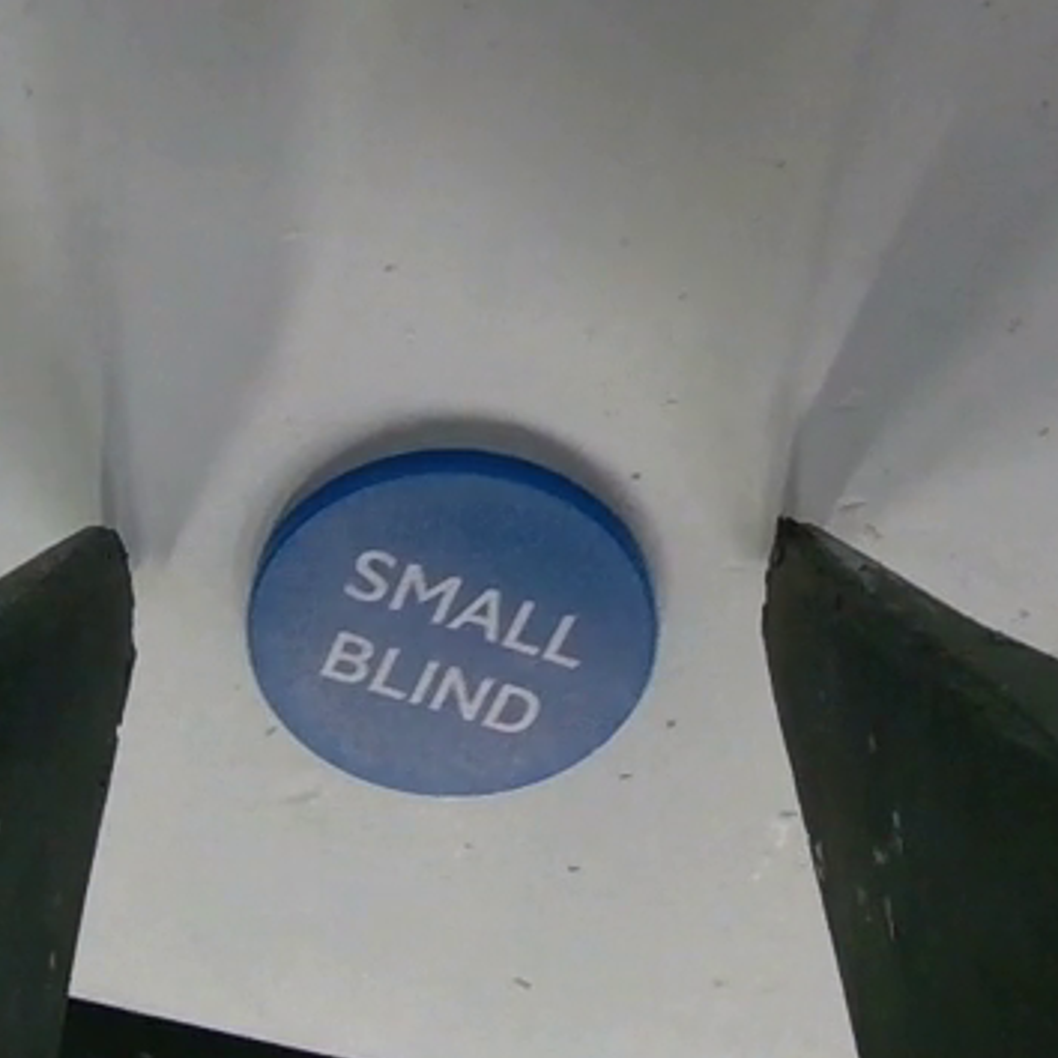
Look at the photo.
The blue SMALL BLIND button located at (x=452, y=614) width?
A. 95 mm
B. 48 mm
B.
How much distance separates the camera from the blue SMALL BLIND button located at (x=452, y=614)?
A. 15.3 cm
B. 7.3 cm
A.
